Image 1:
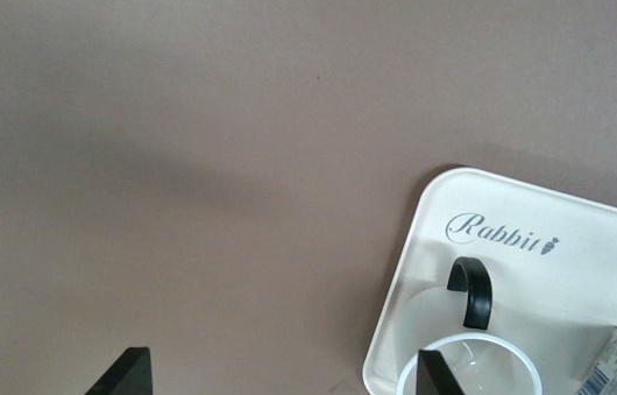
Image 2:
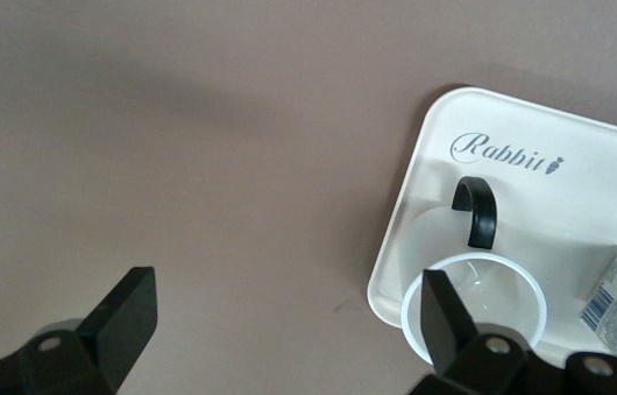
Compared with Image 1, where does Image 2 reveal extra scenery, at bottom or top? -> bottom
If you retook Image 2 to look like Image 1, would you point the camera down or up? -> up
